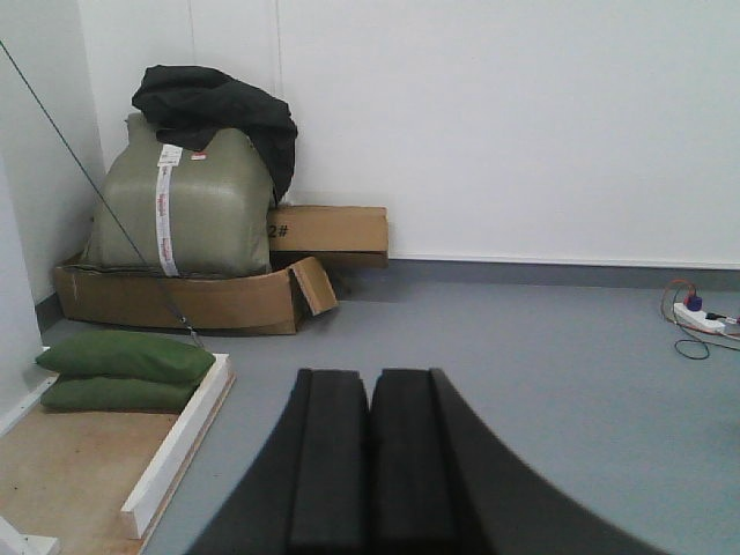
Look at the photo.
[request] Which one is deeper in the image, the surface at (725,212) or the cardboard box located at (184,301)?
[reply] the surface at (725,212)
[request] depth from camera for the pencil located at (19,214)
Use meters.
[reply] no pencil in this image
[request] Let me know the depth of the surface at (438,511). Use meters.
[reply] ~0.09 m
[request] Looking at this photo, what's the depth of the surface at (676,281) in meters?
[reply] ~2.40 m
